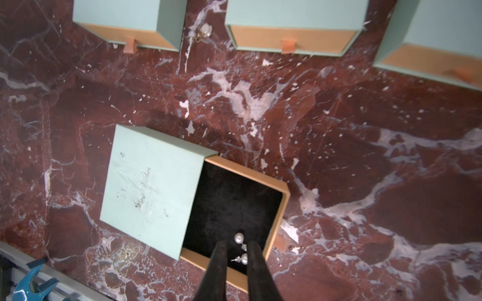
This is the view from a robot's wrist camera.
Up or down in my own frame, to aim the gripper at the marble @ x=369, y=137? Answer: Up
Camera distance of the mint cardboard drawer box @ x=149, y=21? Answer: 0.140 m
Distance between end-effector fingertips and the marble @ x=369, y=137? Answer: 0.135 m
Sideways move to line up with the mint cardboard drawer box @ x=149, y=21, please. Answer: Left by 0.073 m
